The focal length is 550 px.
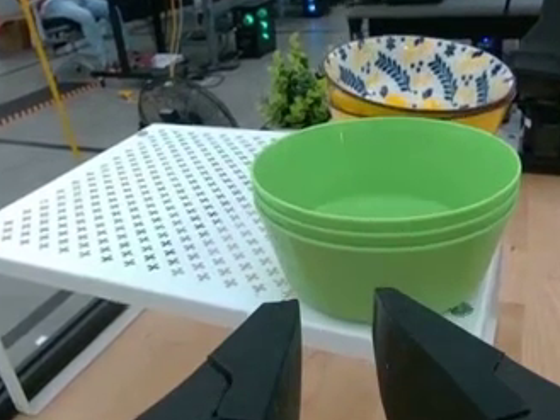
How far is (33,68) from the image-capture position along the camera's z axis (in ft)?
16.852

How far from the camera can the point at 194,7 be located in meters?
4.570

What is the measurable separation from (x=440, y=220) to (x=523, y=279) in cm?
36.8

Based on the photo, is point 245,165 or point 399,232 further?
point 245,165

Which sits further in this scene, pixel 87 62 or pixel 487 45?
pixel 87 62

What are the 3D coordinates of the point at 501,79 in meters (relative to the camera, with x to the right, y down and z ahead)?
(0.140, -0.083, 0.347)

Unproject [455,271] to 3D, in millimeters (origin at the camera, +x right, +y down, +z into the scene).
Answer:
(72, 25, 227)

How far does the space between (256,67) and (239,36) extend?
0.587 m

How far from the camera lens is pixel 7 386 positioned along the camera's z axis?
405 millimetres

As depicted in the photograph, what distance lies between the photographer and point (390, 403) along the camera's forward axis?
9.3cm

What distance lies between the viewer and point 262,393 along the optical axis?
2.58 inches

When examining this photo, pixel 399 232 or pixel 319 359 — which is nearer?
pixel 399 232

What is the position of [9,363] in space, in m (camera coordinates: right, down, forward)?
(-0.196, 0.111, 0.396)

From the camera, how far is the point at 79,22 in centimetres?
452.6

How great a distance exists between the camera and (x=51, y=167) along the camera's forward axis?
317.6 cm

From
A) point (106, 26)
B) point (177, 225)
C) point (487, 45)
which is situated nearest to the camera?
point (177, 225)

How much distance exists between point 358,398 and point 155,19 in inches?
169.76

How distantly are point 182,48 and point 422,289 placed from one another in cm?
464.1

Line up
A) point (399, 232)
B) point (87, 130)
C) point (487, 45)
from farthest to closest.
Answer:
1. point (87, 130)
2. point (487, 45)
3. point (399, 232)

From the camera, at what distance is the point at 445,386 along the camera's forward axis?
0.069 meters

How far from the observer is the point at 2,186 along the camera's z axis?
2985 mm

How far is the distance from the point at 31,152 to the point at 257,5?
248.9cm

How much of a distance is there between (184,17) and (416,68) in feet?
14.757
